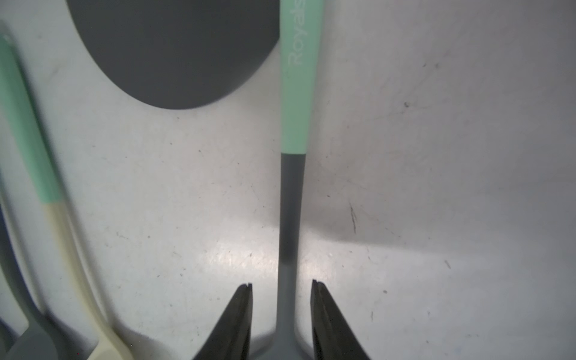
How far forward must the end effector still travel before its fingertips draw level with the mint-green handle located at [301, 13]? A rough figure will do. about 4 centimeters
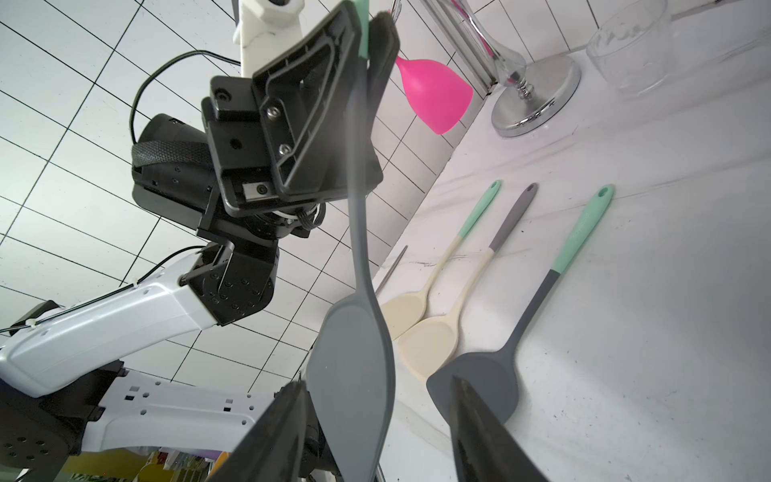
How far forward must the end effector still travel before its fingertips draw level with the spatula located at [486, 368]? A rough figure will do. about 16 centimeters
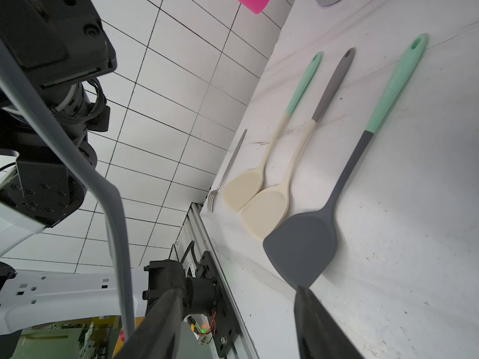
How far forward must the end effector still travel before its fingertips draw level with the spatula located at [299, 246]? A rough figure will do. about 16 centimeters
